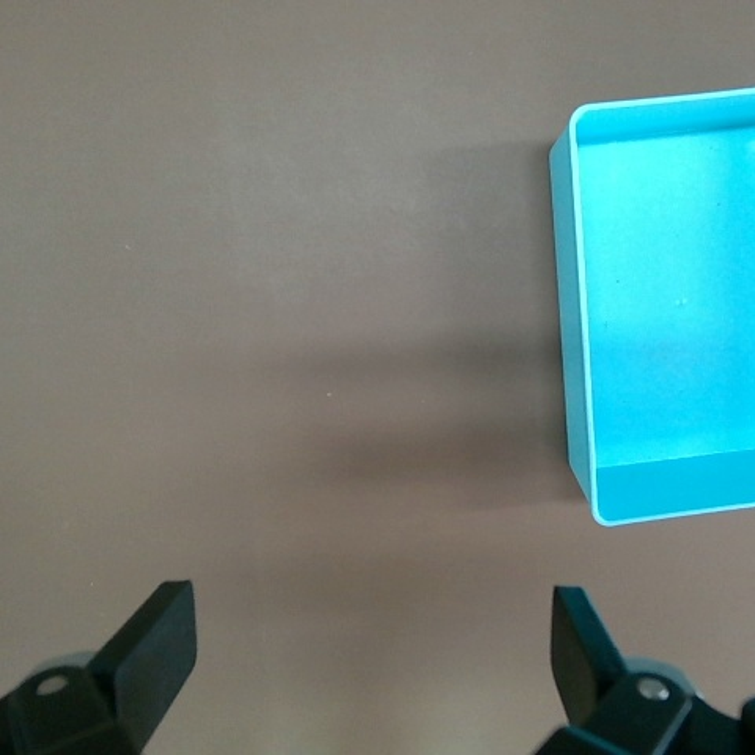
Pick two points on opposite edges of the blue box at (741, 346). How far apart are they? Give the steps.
Actual size: about 32.1 cm
Opposite edges: (725, 92), (752, 505)
Apparent size = sqrt((752 - 725)^2 + (505 - 92)^2) = 414 px
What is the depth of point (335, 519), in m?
0.59
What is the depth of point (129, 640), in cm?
12.1
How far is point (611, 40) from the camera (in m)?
0.52
